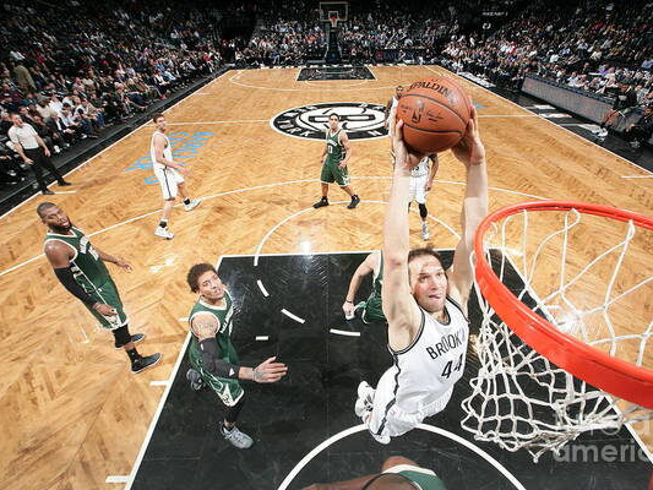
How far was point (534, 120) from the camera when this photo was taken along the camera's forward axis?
11804 millimetres

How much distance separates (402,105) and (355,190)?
5675 mm

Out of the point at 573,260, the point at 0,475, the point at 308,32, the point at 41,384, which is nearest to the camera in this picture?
the point at 0,475

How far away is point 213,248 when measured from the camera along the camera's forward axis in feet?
19.1

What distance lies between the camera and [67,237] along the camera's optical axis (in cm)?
329

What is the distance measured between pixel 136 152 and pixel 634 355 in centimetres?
1112

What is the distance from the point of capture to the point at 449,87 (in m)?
1.81

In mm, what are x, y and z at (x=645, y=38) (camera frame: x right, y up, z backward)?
(12717, 8238, -14307)

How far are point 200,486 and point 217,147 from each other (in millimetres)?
8820

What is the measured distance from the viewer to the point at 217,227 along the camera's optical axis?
6.39 meters

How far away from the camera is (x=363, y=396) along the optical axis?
2.70 metres

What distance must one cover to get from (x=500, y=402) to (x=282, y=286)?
9.25 ft

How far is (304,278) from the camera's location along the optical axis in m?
4.98

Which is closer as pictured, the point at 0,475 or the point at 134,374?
the point at 0,475

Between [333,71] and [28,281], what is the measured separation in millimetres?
19375

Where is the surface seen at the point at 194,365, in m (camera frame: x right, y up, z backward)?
(-1.03, -0.94, -2.90)

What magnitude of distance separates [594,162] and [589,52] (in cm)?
1088

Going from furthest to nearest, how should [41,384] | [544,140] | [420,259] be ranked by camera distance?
1. [544,140]
2. [41,384]
3. [420,259]

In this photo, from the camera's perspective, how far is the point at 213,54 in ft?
76.9

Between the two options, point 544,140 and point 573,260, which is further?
point 544,140

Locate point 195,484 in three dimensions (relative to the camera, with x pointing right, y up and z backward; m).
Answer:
(-1.02, -1.86, -2.88)

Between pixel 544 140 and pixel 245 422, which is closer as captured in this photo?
pixel 245 422

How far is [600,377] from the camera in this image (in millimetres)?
1365
